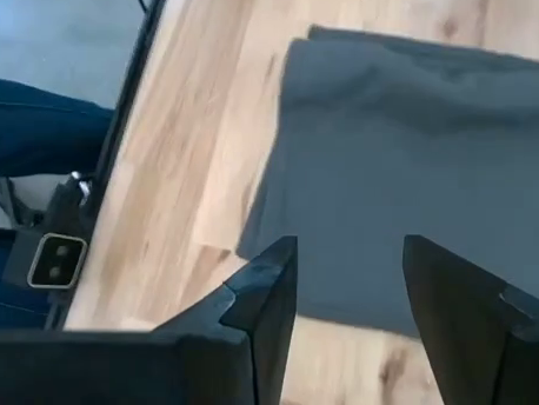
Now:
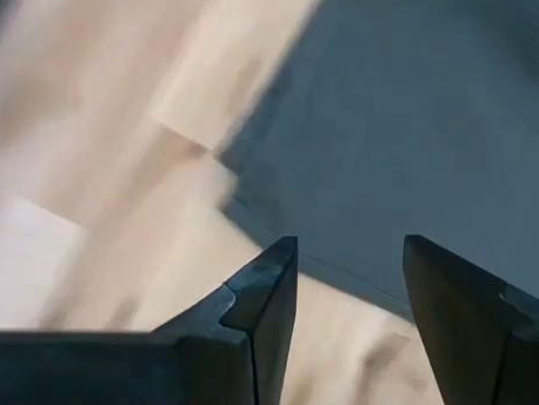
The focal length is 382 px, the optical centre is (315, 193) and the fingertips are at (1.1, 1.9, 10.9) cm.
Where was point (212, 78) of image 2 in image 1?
[225, 204]
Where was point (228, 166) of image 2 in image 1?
[246, 258]
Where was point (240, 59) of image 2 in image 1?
[239, 187]
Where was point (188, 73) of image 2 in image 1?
[210, 206]
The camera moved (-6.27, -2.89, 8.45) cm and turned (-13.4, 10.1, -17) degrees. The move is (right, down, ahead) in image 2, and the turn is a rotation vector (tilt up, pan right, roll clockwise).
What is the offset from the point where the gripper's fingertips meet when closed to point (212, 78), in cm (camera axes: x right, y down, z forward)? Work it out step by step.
Same point in image 1: (225, 204)
Lens distortion: small
With the camera's turn undone = (225, 204) rotated by (13.4, -10.1, 17) degrees = (162, 72)
Parallax in x = 162 - 212 = -50 px
Pixels from centre = 162 - 315 = -153 px
Depth = (focal length × move right - pixels from centre × move ahead) / parallax = (382 × (-6.27) - (-153) × 8.45) / (-50) = (-2395.14 - (-1292.85)) / (-50) = -1102.29 / (-50) = 22.0 cm
Right of the camera = (x - centre x) × depth / focal length = (212 - 315) × 22.0 / 382 = -5.9 cm
Down from the camera = (y - centre y) × depth / focal length = (78 - 193) × 22.0 / 382 = -6.6 cm
From the fingertips = (right, down, depth) - fingertips = (-5.9, -6.6, 22.0) - (1.1, 1.9, 10.9) = (-7.0, -8.5, 11.1) cm
If I closed now, would that point be between the fingertips? no
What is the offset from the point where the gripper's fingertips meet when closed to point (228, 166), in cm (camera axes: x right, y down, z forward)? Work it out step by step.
Same point in image 1: (246, 258)
Lens distortion: small
With the camera's turn undone = (246, 258) rotated by (13.4, -10.1, 17) degrees = (171, 136)
Parallax in x = 171 - 228 = -57 px
Pixels from centre = 171 - 315 = -144 px
Depth = (focal length × move right - pixels from centre × move ahead) / parallax = (382 × (-6.27) - (-144) × 8.45) / (-57) = (-2395.14 - (-1216.8)) / (-57) = -1178.34 / (-57) = 20.7 cm
Right of the camera = (x - centre x) × depth / focal length = (228 - 315) × 20.7 / 382 = -4.7 cm
Down from the camera = (y - centre y) × depth / focal length = (166 - 193) × 20.7 / 382 = -1.5 cm
From the fingertips = (right, down, depth) - fingertips = (-4.7, -1.5, 20.7) - (1.1, 1.9, 10.9) = (-5.8, -3.4, 9.8) cm
If I closed now, would that point be between the fingertips? no
